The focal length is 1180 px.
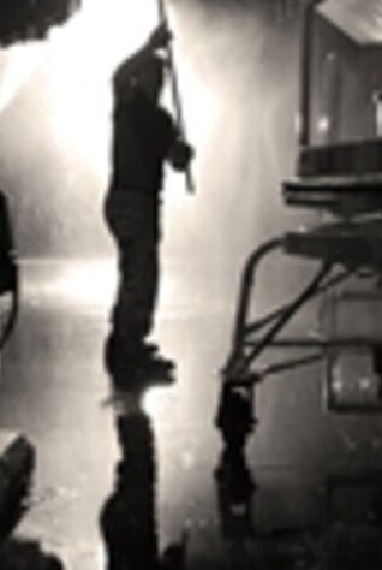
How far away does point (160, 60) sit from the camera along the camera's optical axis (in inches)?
245

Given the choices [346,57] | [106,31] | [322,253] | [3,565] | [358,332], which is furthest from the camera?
[106,31]

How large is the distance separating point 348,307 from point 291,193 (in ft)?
17.5

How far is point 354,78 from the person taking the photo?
12343 mm

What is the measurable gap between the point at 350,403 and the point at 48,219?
14.1m

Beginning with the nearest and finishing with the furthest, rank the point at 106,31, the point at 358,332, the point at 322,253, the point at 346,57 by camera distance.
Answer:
the point at 322,253, the point at 358,332, the point at 346,57, the point at 106,31

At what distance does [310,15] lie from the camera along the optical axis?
3.81m

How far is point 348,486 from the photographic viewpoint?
3646mm

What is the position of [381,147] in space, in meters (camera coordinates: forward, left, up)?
(3.10, -0.50, 0.36)

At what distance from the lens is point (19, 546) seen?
285cm

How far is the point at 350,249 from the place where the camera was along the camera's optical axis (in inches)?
133

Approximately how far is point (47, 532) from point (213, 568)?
0.51 metres

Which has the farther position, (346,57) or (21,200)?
(21,200)

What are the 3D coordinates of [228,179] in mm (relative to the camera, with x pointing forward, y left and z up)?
(16215, -523, 1450)

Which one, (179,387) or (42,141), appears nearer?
(179,387)

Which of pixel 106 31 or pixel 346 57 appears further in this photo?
pixel 106 31

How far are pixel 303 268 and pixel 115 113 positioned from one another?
6309mm

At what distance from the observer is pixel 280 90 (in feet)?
49.0

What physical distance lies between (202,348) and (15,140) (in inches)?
428

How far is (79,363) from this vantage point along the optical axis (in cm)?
637

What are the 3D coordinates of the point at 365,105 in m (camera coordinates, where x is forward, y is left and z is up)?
(12.25, -1.82, 1.87)

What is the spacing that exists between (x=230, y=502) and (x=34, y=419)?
4.85 ft

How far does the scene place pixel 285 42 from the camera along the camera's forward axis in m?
14.5
